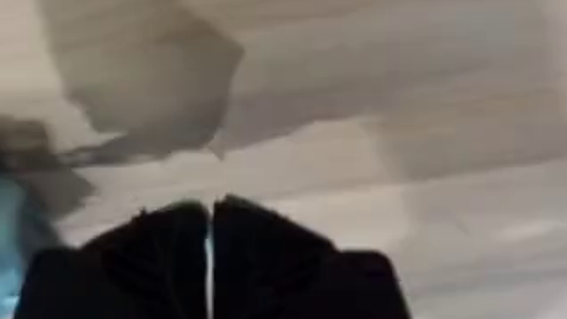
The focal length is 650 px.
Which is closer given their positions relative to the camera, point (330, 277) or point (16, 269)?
point (330, 277)

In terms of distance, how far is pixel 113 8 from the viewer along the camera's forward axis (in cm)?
16.6

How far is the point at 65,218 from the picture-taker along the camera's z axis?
0.241m

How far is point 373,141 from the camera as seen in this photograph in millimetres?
231

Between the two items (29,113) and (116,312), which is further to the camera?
(29,113)

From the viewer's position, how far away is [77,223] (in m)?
0.246

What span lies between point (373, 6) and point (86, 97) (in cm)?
8.7

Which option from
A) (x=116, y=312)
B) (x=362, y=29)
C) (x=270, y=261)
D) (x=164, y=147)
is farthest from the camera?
(x=164, y=147)

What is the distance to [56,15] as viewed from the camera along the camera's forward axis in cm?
16.5

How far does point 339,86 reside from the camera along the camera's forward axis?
20.5 centimetres

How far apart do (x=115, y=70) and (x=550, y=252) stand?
0.768ft

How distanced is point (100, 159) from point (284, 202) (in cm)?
7.4

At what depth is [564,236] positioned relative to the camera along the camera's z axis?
0.312m

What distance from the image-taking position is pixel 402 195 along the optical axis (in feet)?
0.863

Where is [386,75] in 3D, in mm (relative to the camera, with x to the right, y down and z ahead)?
(31, -26, 204)

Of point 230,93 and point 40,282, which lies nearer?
point 40,282

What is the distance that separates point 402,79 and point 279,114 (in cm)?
3.9

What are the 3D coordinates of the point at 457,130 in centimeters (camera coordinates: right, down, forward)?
(5.9, -1.0, 23.3)

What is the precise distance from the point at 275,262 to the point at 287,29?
0.065 m

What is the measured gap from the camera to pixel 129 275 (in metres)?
0.158

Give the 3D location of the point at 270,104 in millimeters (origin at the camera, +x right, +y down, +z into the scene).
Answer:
(-5, -17, 207)

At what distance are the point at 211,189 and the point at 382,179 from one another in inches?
2.54

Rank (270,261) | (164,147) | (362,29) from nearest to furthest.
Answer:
(270,261) < (362,29) < (164,147)
